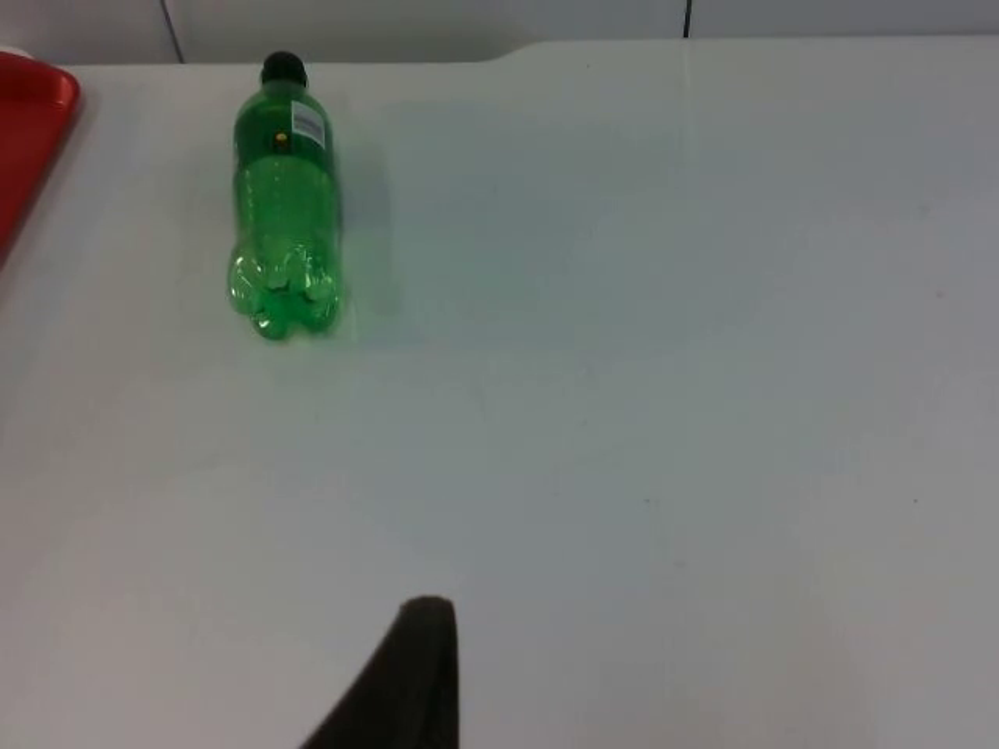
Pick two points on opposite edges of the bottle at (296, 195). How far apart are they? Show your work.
Real span ≈ 6.0 cm
Edge pixels: (234, 195), (337, 195)
Span in the image = 337 − 234 = 103 px
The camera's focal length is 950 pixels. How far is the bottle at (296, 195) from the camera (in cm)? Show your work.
Distance = focal length × real span ÷ span in the image = 950 × 6.0 ÷ 103 = 55.3 cm
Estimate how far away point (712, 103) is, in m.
0.681
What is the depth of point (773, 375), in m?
0.517
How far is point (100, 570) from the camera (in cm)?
45.5
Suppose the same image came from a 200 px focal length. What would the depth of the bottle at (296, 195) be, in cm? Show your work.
Distance = focal length × real span ÷ span in the image = 200 × 6.0 ÷ 103 = 11.7 cm
